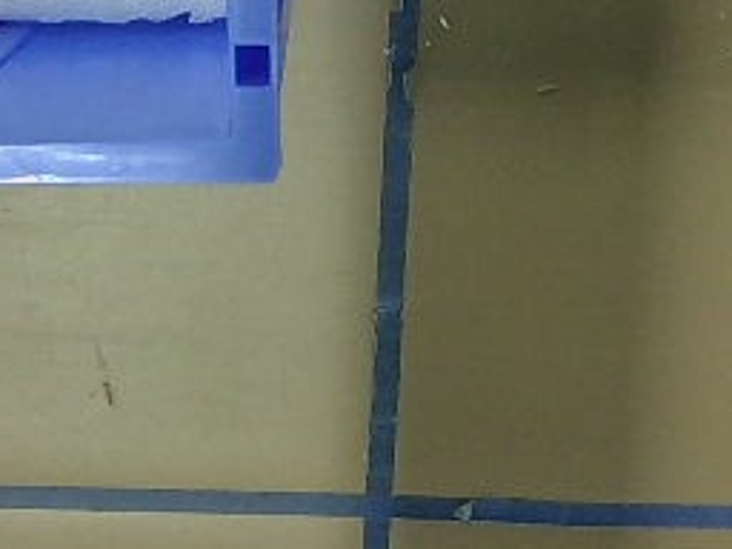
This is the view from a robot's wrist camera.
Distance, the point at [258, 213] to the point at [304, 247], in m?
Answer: I'd say 0.021 m.
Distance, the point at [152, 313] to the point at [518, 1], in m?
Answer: I'd say 0.173 m.
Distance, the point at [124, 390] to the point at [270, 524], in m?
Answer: I'd say 0.078 m.
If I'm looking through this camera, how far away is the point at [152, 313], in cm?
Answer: I'd estimate 48.6 cm.
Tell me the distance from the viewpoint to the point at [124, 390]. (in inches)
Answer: I'd say 19.6 in.
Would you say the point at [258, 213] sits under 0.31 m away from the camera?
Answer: No.
